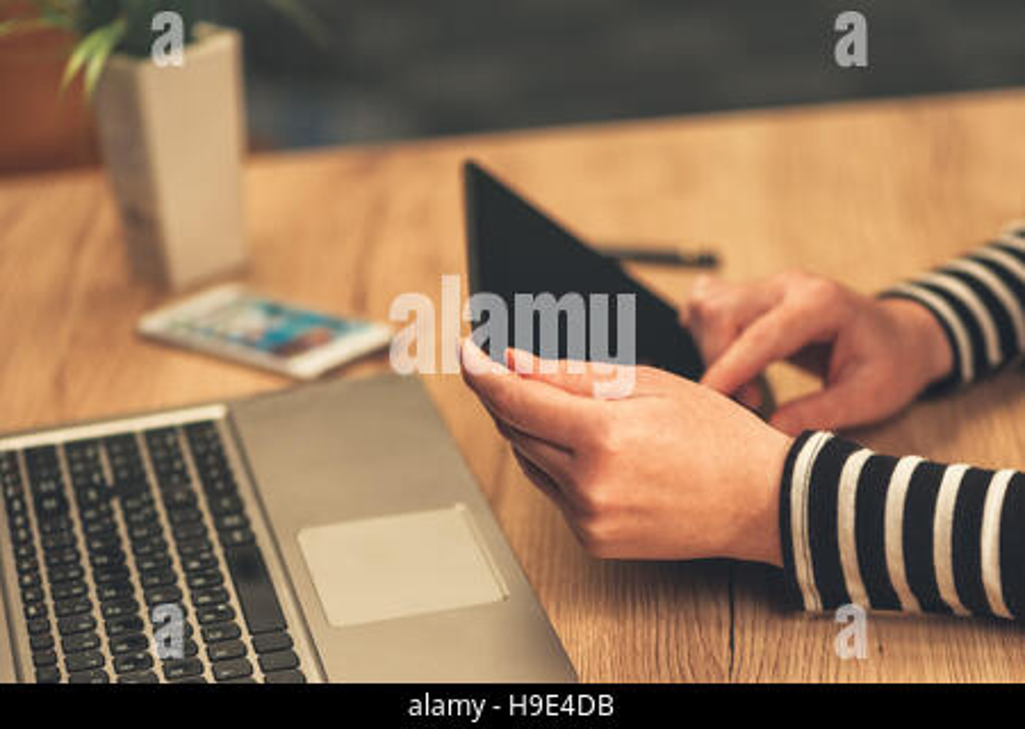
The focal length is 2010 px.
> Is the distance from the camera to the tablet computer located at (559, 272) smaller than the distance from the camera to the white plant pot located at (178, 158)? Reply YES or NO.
YES
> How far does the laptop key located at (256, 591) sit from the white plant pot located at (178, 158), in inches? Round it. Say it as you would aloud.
fourteen inches
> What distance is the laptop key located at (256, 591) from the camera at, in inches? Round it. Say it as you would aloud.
thirty-four inches
